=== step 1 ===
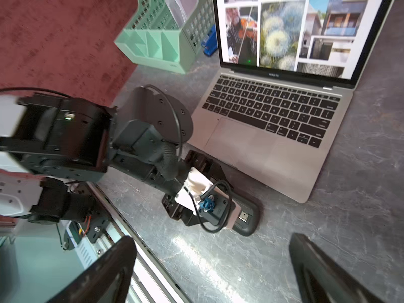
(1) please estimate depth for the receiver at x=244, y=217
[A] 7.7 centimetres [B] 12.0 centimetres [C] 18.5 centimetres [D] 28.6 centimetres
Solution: D
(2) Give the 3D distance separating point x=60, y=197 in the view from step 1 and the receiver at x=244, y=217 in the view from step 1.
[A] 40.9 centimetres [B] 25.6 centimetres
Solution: A
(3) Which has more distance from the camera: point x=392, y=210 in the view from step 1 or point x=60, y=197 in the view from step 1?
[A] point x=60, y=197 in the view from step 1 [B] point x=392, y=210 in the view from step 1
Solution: A
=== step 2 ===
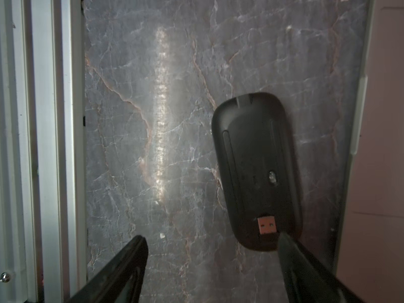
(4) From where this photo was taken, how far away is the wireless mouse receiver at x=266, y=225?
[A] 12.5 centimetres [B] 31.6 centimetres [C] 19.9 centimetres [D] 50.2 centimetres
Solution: A
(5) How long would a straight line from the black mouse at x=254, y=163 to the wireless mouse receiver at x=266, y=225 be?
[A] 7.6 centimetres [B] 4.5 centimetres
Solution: B
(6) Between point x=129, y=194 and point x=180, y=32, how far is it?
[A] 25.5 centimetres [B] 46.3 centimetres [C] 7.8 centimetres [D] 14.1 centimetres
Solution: D
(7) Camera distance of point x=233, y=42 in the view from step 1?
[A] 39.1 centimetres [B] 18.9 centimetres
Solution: A
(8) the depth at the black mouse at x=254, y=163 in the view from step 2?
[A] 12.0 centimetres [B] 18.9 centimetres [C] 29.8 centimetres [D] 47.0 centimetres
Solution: A
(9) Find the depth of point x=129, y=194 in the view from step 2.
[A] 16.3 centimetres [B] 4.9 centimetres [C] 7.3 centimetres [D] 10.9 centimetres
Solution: A
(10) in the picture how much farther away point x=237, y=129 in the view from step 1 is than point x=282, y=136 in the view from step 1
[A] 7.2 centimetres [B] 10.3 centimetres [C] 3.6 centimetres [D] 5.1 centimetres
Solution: D
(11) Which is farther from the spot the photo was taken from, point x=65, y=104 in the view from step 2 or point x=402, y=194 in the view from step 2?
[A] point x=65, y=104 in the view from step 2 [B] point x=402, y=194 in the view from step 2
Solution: A
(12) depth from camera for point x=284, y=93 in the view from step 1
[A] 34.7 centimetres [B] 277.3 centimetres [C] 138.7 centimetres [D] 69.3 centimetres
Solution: A
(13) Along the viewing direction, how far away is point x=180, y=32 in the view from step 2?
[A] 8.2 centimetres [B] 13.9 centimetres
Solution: B
